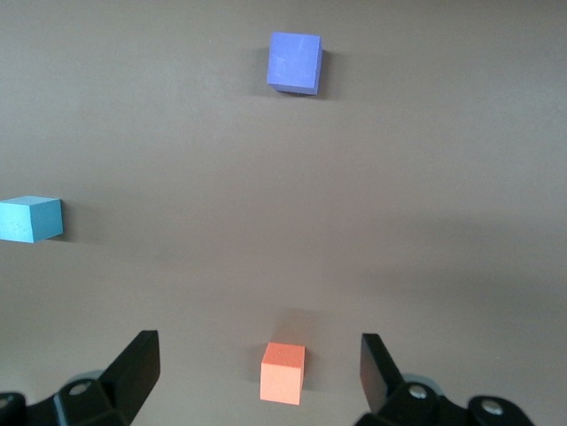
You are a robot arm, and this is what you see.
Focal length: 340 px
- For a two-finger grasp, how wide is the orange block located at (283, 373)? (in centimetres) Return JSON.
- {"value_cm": 6.3}
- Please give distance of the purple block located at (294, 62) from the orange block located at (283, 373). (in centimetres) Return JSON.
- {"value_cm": 42.8}
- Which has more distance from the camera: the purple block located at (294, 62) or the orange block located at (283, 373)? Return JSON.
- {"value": "orange block"}
